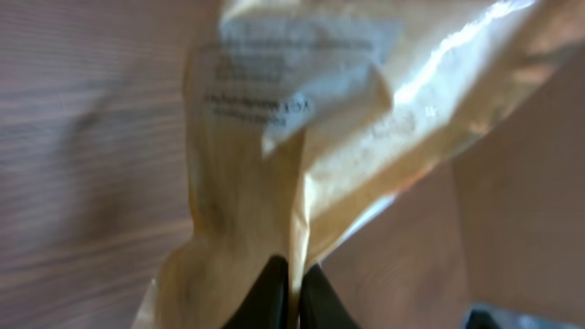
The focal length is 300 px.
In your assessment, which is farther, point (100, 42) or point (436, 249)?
point (436, 249)

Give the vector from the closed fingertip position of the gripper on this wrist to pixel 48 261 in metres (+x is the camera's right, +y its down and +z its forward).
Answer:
(-0.166, 0.032, 0.105)

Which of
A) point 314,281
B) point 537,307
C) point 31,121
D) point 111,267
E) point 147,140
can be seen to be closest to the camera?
point 314,281

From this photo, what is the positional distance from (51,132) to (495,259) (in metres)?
0.869

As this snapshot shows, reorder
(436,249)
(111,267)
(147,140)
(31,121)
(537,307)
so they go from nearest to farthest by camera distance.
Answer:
(31,121)
(111,267)
(147,140)
(436,249)
(537,307)

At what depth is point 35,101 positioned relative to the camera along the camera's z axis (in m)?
0.202

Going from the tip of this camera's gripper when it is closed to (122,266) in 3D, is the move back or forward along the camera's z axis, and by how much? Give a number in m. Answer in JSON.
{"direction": "forward", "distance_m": 0.135}

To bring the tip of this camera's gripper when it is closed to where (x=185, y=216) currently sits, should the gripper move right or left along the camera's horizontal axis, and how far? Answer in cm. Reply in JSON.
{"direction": "left", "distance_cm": 9.7}

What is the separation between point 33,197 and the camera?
197mm

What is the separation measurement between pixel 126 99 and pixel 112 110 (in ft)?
0.047

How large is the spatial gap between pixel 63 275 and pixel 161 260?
6.6 centimetres

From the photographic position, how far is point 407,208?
55.5 centimetres

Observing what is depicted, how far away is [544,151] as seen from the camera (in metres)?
0.626

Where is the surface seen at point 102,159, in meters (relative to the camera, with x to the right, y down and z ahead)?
(-0.147, -0.005, 0.227)

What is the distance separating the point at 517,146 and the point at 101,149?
0.776m

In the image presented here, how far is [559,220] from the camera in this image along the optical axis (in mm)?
625

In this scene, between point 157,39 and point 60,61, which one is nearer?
point 60,61

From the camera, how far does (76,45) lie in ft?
0.725

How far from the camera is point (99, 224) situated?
0.727 feet

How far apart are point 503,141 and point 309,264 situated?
2.488 feet

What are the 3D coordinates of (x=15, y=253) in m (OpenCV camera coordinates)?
(-0.179, 0.057, 0.190)

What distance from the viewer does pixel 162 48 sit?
26.5 cm

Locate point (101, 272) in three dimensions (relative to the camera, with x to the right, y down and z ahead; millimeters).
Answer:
(-144, 80, 220)

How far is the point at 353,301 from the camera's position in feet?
1.391

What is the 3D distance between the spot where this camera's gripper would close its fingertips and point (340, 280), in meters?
0.342

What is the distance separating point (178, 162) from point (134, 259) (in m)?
0.087

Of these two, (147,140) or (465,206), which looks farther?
(465,206)
